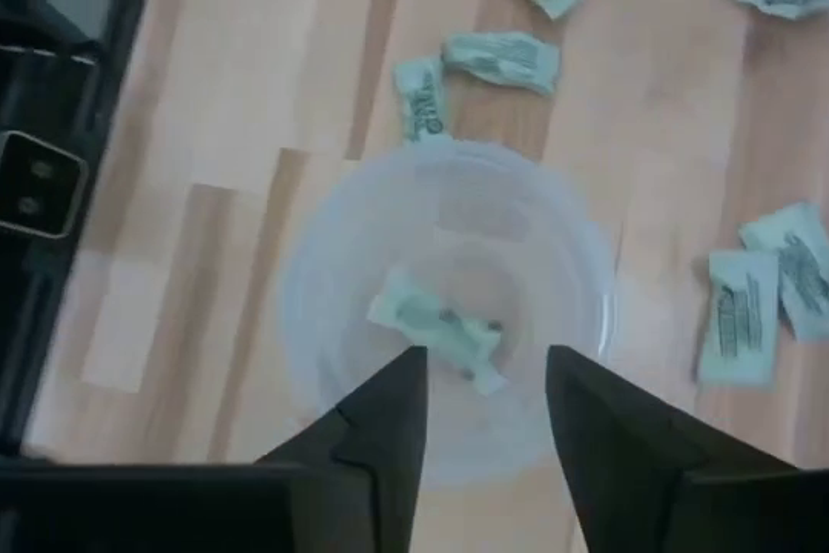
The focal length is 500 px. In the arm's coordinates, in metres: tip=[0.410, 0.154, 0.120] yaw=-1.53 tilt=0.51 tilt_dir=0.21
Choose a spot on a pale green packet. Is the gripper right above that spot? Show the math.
Pale green packet: at (823, 309)
Spot straight below the gripper: (488, 356)
Offset right in the image ≈ 0.156 m
Offset up in the image ≈ 0.022 m
Image right, in the arm's axes = (cos(yaw), sin(yaw)) = (cos(-1.53), sin(-1.53)) = (0.041, -0.999)
Image up, in the arm's axes = (-sin(yaw), cos(yaw)) = (0.999, 0.041)
Move = offset right × image right + offset up × image up = 0.156 × (0.041, -0.999) + 0.022 × (0.999, 0.041) = (0.028, -0.155) m
Goal = tip + move = (0.410, 0.154) + (0.028, -0.155) = (0.438, -0.001) m
Length of the move = √(0.028² + (-0.155)²) = 0.158 m
Lined up (within 0.02 m)? 0.158 ≥ 0.02, so no
